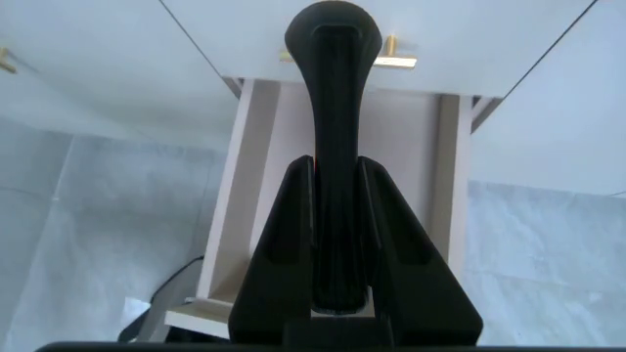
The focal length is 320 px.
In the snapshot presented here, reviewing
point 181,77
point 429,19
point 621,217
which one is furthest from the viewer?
point 621,217

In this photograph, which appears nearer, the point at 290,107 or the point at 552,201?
the point at 290,107

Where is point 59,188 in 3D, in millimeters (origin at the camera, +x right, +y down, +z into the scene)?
(-895, 50, 1126)

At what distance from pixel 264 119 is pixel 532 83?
41.7 centimetres

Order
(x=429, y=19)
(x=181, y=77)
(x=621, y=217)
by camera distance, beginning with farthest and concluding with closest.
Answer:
(x=621, y=217)
(x=181, y=77)
(x=429, y=19)

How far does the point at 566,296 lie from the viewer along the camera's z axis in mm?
864

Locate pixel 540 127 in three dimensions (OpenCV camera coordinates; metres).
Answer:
(0.397, -0.081, 0.551)

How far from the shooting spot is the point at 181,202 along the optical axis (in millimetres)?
1103

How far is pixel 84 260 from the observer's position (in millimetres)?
1114

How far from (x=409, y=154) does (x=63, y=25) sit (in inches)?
22.74

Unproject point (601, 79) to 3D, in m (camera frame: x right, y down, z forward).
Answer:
(0.364, -0.119, 0.399)

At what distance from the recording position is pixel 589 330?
839 millimetres

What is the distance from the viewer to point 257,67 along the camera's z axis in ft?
1.485

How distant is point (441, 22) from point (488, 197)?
76.0cm

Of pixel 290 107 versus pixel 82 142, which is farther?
pixel 82 142

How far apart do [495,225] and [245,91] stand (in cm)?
81.3

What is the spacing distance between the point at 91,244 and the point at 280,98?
95.5 cm

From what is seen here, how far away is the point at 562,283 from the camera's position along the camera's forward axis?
0.872 metres

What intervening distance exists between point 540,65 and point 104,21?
53.3 cm

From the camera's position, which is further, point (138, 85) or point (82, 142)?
point (82, 142)

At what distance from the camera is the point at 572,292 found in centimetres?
86.4

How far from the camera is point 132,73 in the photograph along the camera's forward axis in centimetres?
51.9

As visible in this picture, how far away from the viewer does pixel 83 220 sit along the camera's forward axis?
1.147 m
